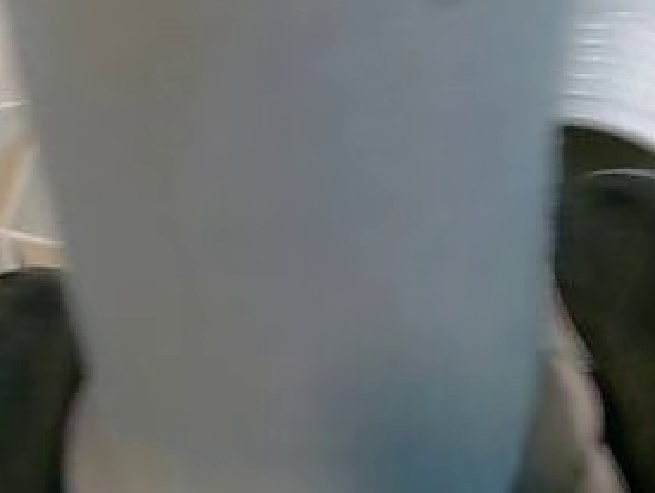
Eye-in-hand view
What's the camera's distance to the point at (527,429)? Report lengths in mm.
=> about 72 millimeters
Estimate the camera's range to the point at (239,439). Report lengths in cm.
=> about 6.3 centimeters
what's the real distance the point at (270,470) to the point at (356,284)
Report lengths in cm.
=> about 1.5 centimeters
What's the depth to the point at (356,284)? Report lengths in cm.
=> about 5.7 centimeters
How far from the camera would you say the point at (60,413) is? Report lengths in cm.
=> about 7.1 centimeters
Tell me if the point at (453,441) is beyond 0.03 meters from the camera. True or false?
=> true
